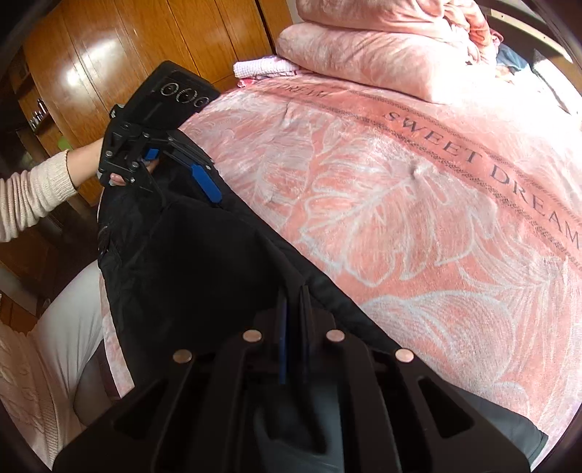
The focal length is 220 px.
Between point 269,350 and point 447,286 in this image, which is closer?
point 269,350

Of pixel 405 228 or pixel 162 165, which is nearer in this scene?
pixel 405 228

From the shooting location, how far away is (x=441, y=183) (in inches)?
8.82

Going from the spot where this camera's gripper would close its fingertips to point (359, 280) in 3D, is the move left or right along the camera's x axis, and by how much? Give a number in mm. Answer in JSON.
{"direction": "right", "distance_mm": 58}

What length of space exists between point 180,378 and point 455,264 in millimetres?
220

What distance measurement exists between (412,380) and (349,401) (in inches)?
0.87

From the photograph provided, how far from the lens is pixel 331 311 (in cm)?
16.5

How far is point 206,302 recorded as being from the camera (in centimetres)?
17.8

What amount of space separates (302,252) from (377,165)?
0.502ft

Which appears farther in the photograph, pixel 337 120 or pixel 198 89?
pixel 337 120

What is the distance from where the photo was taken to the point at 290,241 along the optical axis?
227mm

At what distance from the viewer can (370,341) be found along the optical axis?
143 mm

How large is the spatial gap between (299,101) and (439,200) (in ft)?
1.28

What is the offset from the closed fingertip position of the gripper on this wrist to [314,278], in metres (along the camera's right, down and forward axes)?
(0.017, -0.004, 0.053)

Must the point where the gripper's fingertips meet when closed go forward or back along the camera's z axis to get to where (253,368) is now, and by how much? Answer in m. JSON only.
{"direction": "back", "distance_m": 0.061}

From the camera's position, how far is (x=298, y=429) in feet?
0.35

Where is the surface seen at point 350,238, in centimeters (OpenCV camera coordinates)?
(5.7, -0.1, 21.4)

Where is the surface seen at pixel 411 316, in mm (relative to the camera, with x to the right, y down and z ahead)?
(98, 63, 157)

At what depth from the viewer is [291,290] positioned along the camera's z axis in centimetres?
11.9

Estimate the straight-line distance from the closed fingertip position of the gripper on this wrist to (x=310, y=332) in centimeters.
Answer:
4.7

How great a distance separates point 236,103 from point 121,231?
49.3 centimetres

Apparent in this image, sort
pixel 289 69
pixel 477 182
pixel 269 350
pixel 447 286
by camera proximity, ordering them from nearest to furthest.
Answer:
pixel 269 350 < pixel 447 286 < pixel 477 182 < pixel 289 69

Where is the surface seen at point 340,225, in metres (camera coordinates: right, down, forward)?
(0.049, -0.014, 0.225)

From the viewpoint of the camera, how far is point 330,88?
469mm

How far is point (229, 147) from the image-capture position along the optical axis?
383 millimetres

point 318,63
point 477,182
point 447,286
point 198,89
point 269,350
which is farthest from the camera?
point 318,63

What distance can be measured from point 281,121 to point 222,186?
21.0 centimetres
